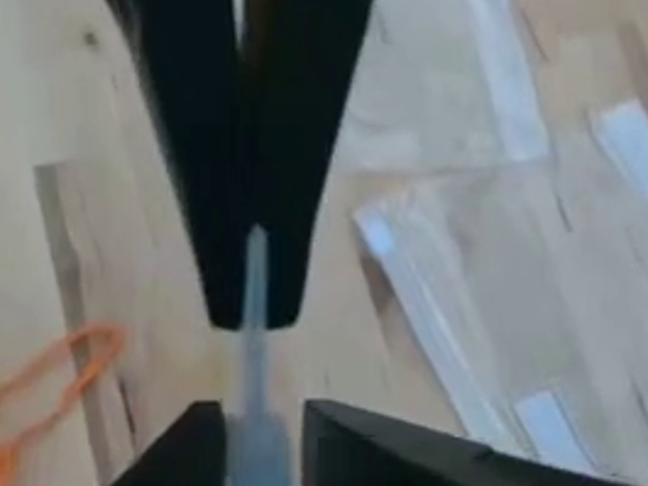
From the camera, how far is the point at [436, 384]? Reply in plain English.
Close to 0.347m.
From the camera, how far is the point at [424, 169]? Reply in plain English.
Close to 0.379m.
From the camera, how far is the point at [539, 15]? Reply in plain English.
Close to 0.423m.
